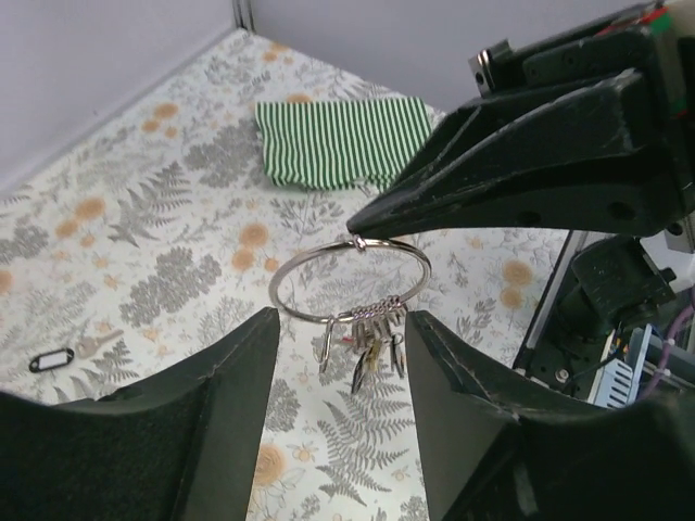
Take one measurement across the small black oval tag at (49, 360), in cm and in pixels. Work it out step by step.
True size ≈ 5.1 cm
Endpoints: (28, 366), (74, 355)
Size in pixels = √((74 - 28)² + (366 - 355)²) = 47 px
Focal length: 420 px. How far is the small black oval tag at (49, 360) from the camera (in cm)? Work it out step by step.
Distance = focal length × true size / size in pixels = 420 × 5.1 / 47 = 45.6 cm
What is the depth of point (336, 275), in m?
0.549
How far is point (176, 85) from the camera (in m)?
0.733
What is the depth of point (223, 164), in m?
0.641
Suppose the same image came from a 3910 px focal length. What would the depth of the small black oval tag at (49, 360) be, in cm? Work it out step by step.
Distance = focal length × true size / size in pixels = 3910 × 5.1 / 47 = 424.3 cm
